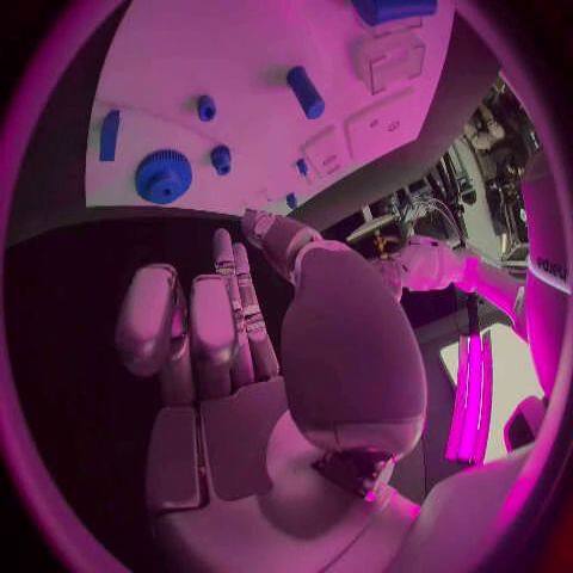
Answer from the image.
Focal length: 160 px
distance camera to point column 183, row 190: 147 millimetres
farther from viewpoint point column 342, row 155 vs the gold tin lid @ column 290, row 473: not in view
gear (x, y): column 162, row 178
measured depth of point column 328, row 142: 183 millimetres
